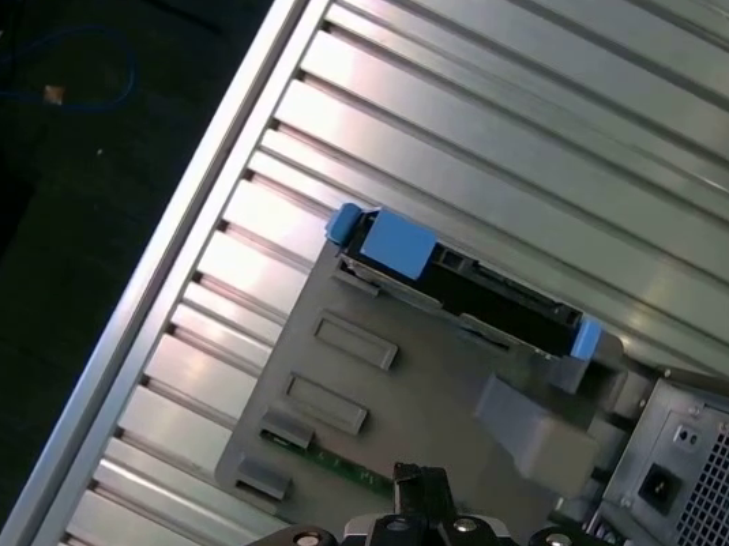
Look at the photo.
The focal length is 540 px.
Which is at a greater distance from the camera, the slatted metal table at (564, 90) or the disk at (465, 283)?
the slatted metal table
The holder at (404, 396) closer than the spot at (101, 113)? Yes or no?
yes
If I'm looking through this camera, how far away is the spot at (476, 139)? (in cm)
37.8 cm
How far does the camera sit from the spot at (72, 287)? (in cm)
123.8 cm
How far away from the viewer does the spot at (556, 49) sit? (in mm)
379 mm
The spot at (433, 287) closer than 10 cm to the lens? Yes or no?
no
